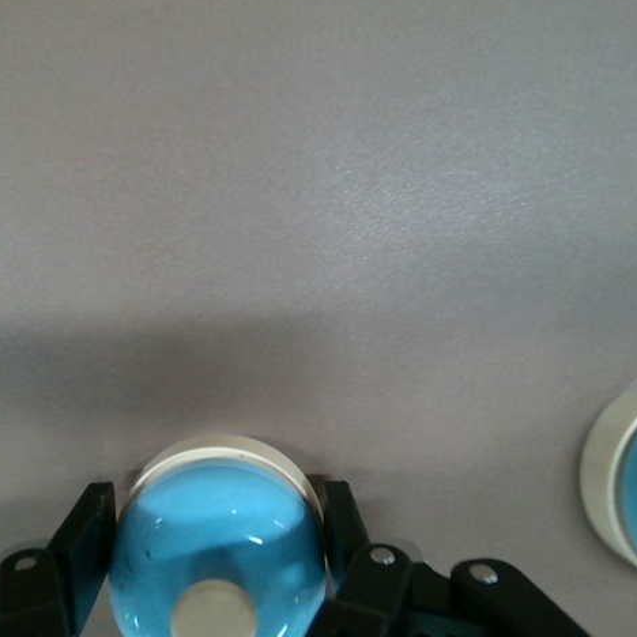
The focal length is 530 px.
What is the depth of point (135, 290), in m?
0.16
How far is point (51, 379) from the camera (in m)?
0.16
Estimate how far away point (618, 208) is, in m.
0.15
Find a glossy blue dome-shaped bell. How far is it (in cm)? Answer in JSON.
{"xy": [217, 538], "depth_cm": 12.6}
